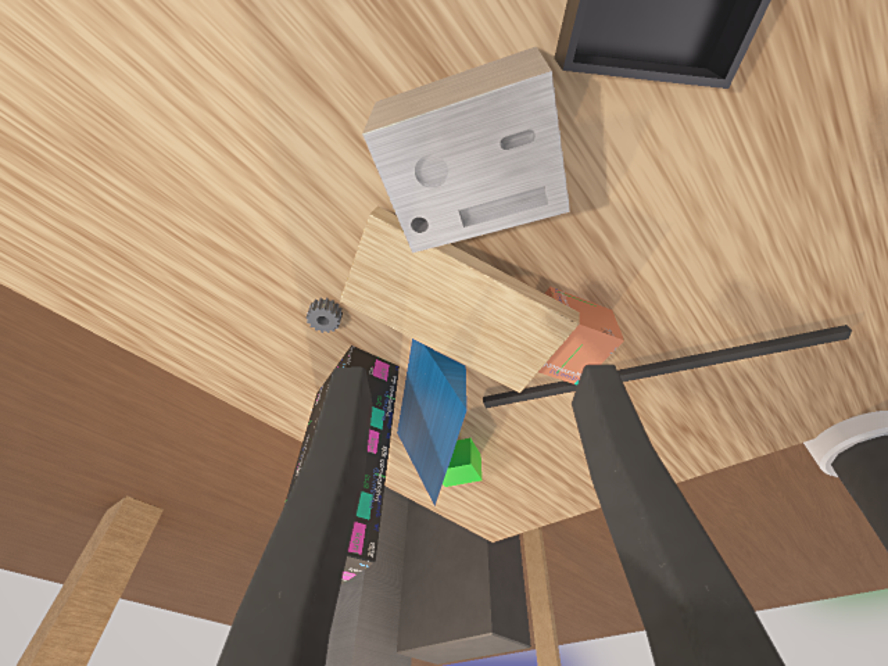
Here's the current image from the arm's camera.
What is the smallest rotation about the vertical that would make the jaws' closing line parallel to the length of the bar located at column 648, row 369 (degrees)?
19
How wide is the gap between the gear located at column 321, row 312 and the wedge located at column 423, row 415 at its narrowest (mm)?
56
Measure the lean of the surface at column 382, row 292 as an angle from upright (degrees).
76
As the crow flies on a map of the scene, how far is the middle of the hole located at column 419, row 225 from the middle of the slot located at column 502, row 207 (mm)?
44
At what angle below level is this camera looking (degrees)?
47
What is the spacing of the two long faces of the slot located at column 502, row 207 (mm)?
10
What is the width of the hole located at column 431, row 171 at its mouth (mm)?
16
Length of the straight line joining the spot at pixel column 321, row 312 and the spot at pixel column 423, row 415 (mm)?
121
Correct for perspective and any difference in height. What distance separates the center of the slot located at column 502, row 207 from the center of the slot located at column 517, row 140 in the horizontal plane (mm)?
34
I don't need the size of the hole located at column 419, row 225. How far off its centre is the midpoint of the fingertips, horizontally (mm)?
26
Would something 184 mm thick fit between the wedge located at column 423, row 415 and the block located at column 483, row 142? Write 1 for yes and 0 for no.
0
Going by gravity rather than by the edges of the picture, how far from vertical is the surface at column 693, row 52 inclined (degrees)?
90
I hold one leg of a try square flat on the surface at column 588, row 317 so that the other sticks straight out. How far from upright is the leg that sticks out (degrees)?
90
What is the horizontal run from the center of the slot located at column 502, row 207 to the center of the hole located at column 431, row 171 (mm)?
40
